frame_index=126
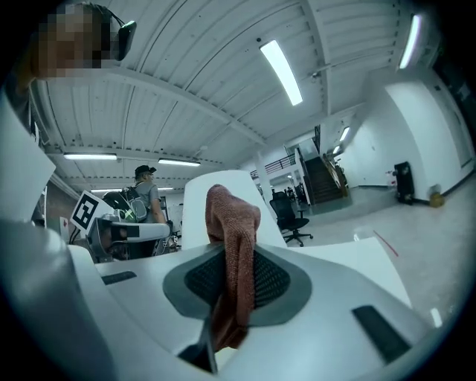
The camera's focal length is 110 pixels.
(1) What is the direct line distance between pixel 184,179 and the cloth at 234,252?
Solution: 5.64 metres
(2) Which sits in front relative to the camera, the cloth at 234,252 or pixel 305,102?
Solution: the cloth at 234,252
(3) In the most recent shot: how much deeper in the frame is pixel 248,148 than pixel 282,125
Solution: 0.95 metres
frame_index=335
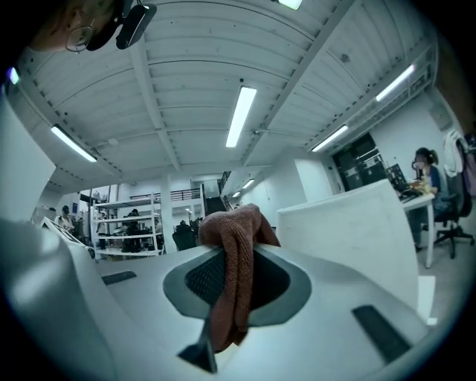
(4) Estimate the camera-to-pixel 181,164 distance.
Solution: 3.13 metres
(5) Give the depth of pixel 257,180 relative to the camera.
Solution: 5.10 metres
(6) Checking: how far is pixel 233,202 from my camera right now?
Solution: 5.85 metres
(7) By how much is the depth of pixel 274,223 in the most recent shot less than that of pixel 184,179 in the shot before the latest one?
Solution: 0.80 metres
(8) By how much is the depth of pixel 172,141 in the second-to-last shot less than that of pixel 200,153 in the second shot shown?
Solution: 0.41 metres
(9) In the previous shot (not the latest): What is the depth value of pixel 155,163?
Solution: 3.12 metres
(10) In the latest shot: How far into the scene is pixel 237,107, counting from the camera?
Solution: 1.33 metres
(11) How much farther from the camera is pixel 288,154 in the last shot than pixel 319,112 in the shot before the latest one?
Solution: 0.99 metres
